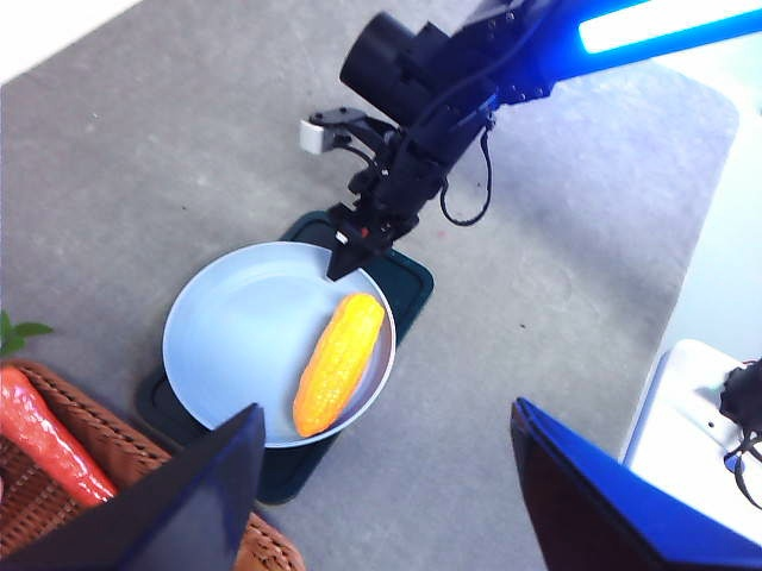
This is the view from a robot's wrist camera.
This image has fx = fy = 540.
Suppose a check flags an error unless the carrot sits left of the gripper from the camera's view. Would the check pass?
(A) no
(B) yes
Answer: B
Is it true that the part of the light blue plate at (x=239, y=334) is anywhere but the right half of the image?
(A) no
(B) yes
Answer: B
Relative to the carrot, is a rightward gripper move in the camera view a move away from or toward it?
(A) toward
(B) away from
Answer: B
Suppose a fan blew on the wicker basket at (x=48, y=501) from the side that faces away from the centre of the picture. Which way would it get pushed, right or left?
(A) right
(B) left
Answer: A
